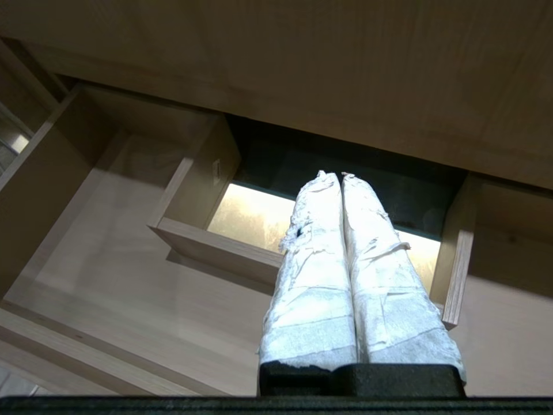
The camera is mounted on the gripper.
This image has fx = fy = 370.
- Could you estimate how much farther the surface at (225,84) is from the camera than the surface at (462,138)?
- About 76 millimetres
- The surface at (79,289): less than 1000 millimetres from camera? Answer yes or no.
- Yes
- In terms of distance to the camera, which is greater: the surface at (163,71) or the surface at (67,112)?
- The surface at (67,112)
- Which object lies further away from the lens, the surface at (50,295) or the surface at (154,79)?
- The surface at (50,295)
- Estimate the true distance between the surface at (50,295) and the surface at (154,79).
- About 373 millimetres
